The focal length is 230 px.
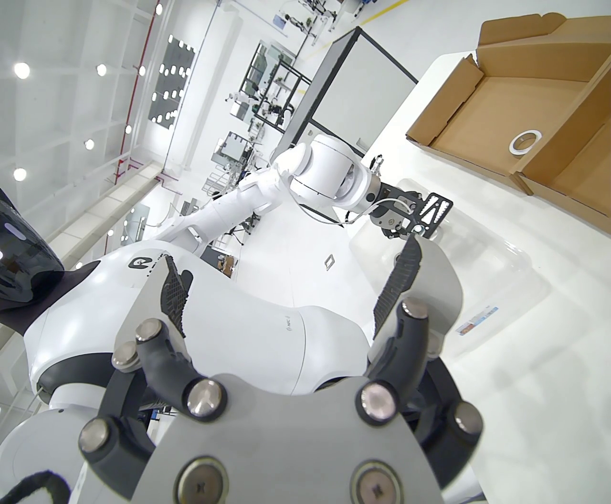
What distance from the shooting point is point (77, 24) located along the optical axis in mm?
2725

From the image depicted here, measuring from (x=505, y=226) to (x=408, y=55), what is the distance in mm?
2687

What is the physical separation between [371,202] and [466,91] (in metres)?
0.425

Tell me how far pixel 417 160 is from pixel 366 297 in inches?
37.50

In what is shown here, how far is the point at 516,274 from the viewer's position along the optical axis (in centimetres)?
31.5

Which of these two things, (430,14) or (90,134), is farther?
(90,134)

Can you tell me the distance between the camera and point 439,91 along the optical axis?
1.674ft

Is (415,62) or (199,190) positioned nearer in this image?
(415,62)

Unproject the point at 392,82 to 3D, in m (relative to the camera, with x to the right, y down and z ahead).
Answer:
(0.426, -0.697, 0.926)

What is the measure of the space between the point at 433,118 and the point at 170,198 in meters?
6.028

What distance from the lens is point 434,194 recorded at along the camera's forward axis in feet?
1.040

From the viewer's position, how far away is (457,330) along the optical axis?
0.360 m

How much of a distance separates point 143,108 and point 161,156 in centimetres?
102.2

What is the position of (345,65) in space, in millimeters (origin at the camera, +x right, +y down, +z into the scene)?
(205, -696, 842)

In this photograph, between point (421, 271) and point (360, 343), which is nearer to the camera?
point (421, 271)

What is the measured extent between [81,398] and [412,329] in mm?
410

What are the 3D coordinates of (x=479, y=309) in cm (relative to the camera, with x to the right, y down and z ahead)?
(29.6, 10.0, 34.2)

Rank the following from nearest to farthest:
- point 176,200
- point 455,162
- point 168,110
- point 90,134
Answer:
point 455,162
point 90,134
point 168,110
point 176,200

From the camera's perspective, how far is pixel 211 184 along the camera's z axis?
4790 millimetres

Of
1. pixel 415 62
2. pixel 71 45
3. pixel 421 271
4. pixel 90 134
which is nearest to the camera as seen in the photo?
pixel 421 271

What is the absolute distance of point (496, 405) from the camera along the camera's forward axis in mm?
277

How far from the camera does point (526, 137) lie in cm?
35.6

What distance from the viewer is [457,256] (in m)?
0.407
